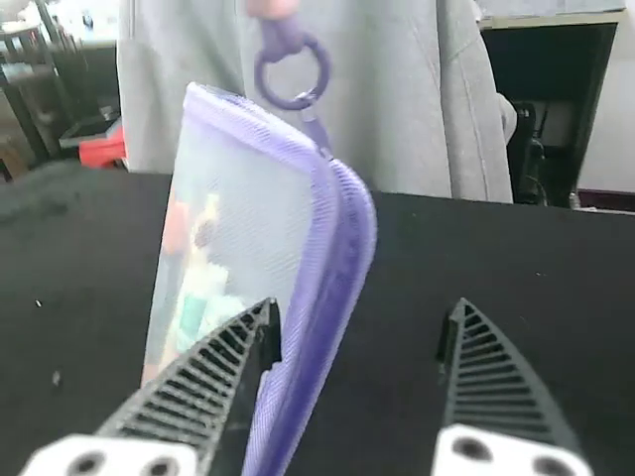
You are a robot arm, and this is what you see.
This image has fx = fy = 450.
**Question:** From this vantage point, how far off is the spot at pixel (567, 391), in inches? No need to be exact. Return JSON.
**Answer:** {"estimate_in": 11}

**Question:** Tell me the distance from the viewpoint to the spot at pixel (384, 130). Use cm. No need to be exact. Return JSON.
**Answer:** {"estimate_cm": 60}

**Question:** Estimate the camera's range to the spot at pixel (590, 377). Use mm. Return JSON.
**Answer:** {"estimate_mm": 277}

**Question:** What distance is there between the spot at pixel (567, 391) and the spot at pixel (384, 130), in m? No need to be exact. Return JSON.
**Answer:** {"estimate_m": 0.41}

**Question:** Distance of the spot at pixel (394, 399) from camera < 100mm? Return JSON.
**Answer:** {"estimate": false}

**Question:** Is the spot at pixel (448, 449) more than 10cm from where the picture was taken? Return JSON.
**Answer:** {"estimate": false}

